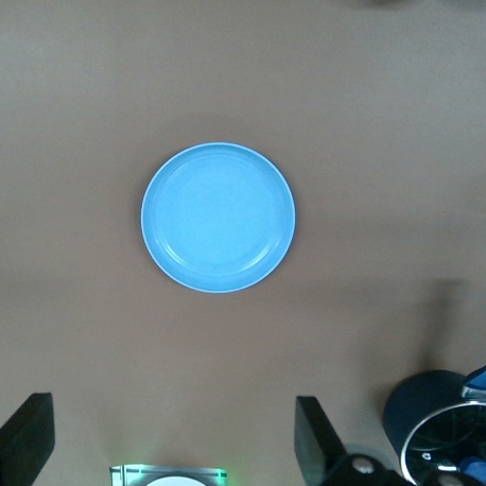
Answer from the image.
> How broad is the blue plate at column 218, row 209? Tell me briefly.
To fit around the blue plate at column 218, row 209, the fingers should spread 19.9 centimetres.
